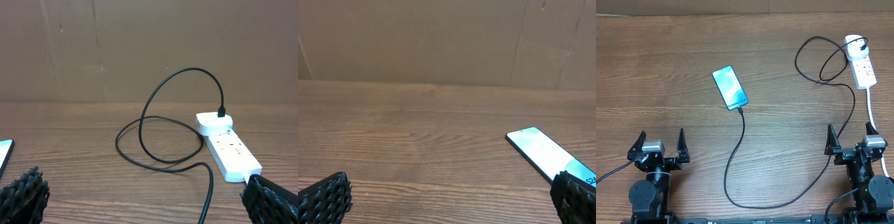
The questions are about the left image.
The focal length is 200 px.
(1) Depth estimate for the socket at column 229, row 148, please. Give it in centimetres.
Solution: Around 37.2 centimetres.
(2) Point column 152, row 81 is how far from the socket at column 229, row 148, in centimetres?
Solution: Around 31.6 centimetres.
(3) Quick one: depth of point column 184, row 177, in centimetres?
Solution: Around 34.3 centimetres.
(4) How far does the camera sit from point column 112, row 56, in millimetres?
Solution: Around 582 millimetres.
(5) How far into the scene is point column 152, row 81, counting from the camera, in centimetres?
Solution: Around 60.6 centimetres.
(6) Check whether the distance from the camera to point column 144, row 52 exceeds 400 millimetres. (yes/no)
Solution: Yes.
